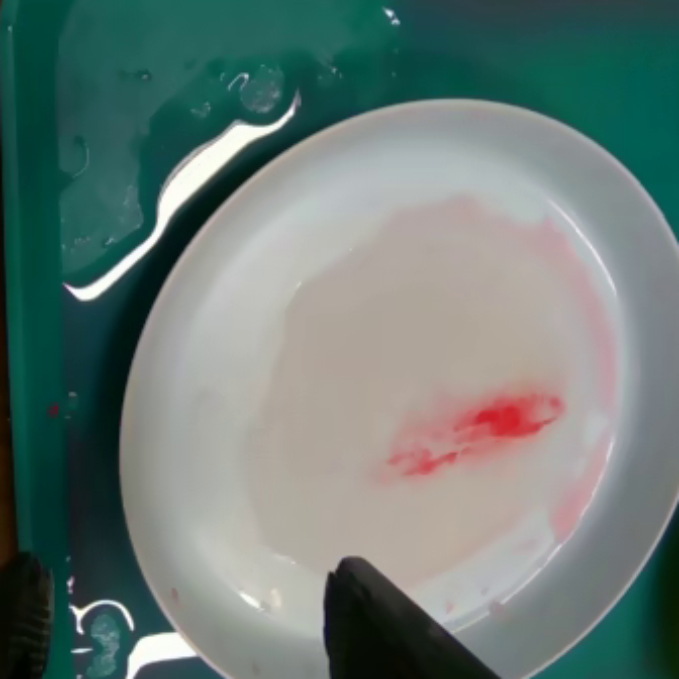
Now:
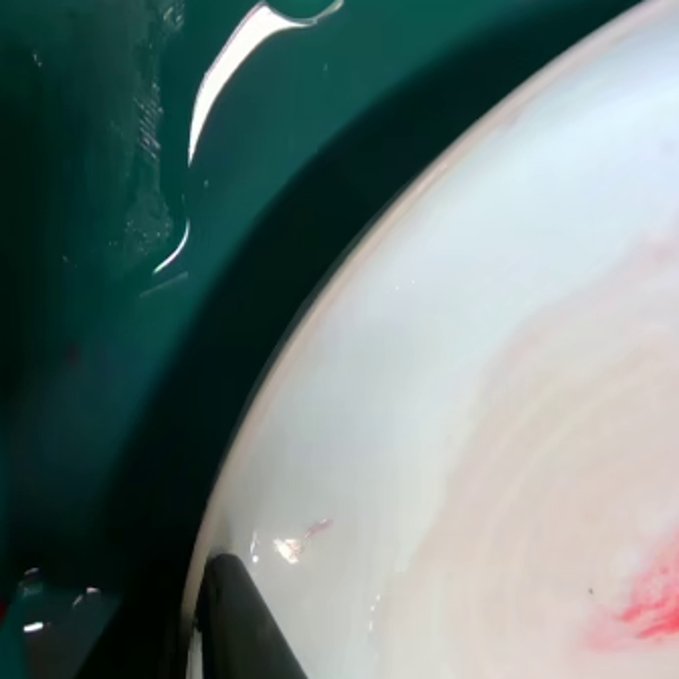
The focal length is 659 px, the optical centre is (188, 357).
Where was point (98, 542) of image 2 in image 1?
[108, 381]
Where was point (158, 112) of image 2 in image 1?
[143, 168]
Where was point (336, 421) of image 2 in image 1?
[230, 321]
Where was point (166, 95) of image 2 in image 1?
[147, 161]
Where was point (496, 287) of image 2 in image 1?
[307, 256]
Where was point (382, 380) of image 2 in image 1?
[252, 300]
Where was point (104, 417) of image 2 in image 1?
[114, 311]
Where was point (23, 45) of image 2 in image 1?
[86, 139]
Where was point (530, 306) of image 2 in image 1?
[326, 266]
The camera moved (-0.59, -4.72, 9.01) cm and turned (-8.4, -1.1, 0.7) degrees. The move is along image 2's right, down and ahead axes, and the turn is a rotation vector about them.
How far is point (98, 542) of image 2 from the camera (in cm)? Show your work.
Same point in image 1: (108, 381)
Lens distortion: small
Without the rotation = (108, 381) rotated by (8.4, 1.1, -0.7) degrees = (120, 285)
Shift in y = 285 - 542 = -257 px
Pixels from centre = 285 - 357 = -72 px
Depth = (focal length * move down - pixels from centre * move ahead) / shift = (659 * (-4.72) - (-72) * 9.01) / (-257) = (-3110.48 - (-648.72)) / (-257) = -2461.76 / (-257) = 9.6 cm
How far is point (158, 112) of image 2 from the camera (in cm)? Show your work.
Same point in image 1: (143, 168)
Lens distortion: small
Without the rotation = (143, 168) rotated by (8.4, 1.1, -0.7) degrees = (151, 59)
Shift in y = 59 - 112 = -53 px
Pixels from centre = 59 - 357 = -298 px
Depth = (focal length * move down - pixels from centre * move ahead) / shift = (659 * (-4.72) - (-298) * 9.01) / (-53) = (-3110.48 - (-2684.98)) / (-53) = -425.5 / (-53) = 8.0 cm
